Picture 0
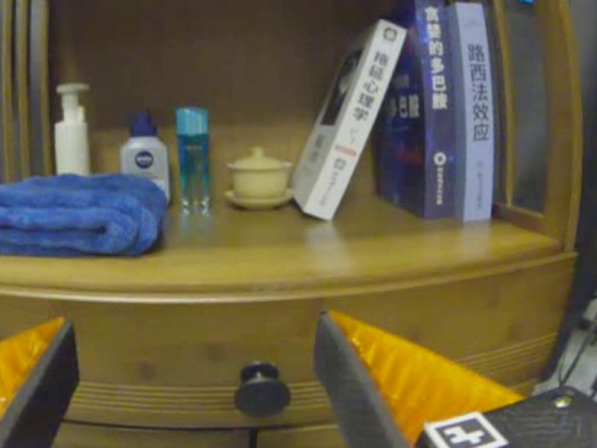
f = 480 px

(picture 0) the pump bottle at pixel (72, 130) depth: 53.7 centimetres
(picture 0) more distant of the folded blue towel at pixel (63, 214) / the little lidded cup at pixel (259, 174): the little lidded cup
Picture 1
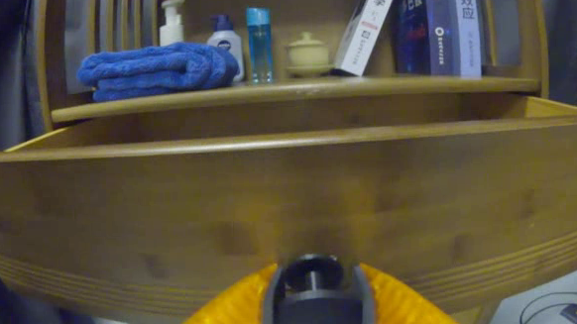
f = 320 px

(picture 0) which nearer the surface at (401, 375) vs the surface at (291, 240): the surface at (401, 375)
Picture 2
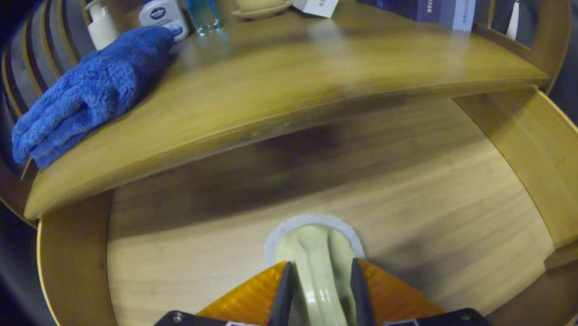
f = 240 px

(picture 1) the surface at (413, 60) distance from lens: 46.4 centimetres
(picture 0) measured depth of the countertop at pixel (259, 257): 39.2 centimetres
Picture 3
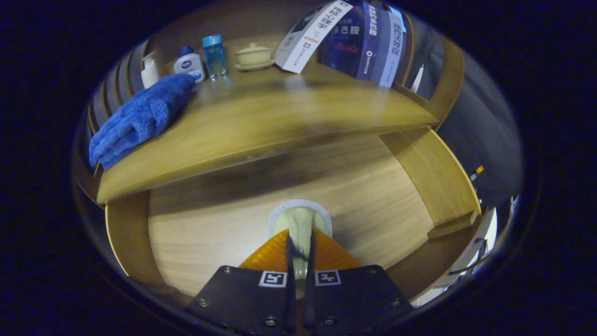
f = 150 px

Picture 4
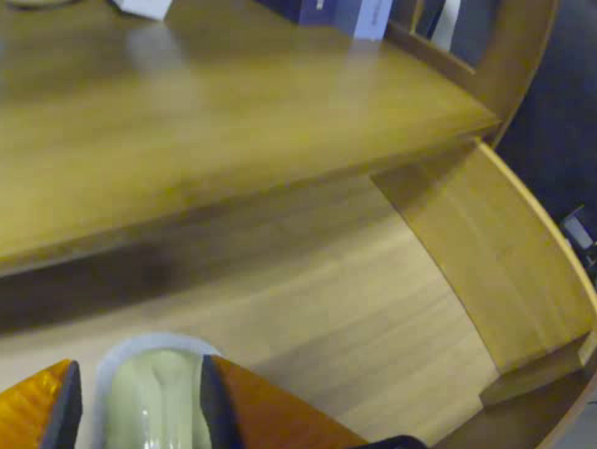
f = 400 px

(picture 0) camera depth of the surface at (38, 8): 51.2 centimetres
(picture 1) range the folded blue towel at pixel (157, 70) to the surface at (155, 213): 24.2 centimetres
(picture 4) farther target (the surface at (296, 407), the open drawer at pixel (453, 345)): the open drawer at pixel (453, 345)
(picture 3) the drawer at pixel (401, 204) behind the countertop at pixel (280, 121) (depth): 7.1 centimetres
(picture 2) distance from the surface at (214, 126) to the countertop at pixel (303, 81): 5.7 centimetres
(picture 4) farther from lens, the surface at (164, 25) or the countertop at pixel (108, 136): the surface at (164, 25)
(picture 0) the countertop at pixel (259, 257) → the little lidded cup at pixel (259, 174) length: 20.0 centimetres
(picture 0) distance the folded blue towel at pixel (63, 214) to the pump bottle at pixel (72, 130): 24.0 centimetres
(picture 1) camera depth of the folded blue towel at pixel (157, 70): 32.0 centimetres
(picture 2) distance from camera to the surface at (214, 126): 11.4 centimetres
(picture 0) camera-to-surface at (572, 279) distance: 37.2 centimetres
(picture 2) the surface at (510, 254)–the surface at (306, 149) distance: 23.0 centimetres
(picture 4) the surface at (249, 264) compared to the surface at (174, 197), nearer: the surface at (174, 197)
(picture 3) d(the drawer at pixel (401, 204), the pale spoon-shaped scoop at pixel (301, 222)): 16.2 centimetres
